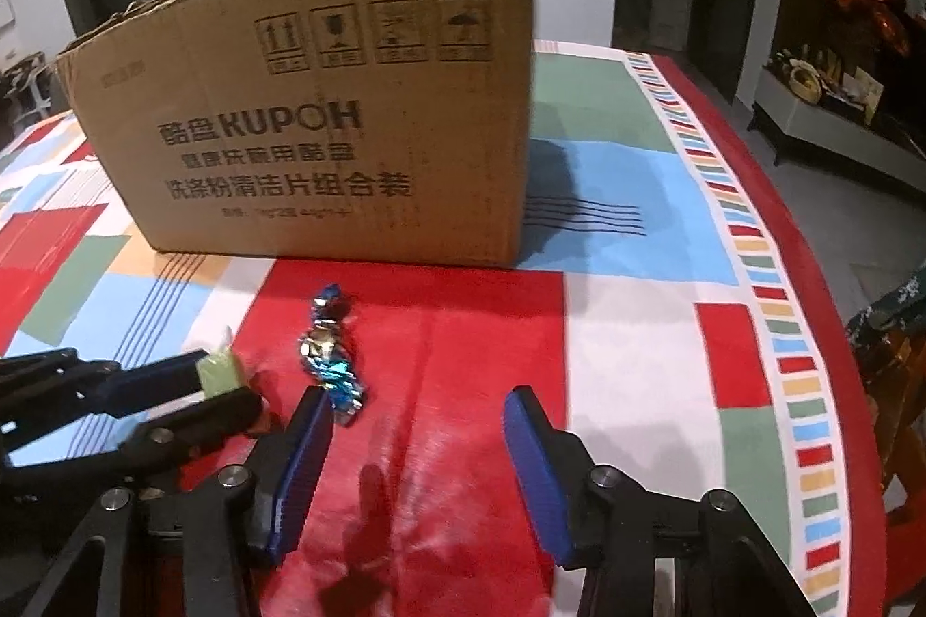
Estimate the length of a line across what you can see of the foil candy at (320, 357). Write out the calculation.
Actual size: about 2.2 cm
Endpoints: (301, 361), (352, 352)
Size in the image = sqrt((352 - 301)^2 + (361 - 352)^2) = 52 px
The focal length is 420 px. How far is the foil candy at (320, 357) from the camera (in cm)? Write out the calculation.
Distance from the camera = focal length * actual size / size in the image = 420 * 2.2 / 52 = 17.8 cm
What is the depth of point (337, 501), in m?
0.142
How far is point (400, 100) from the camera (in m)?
0.144
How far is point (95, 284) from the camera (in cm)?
23.7
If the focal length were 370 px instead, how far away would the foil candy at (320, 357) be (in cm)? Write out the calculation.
Distance from the camera = focal length * actual size / size in the image = 370 * 2.2 / 52 = 15.7 cm
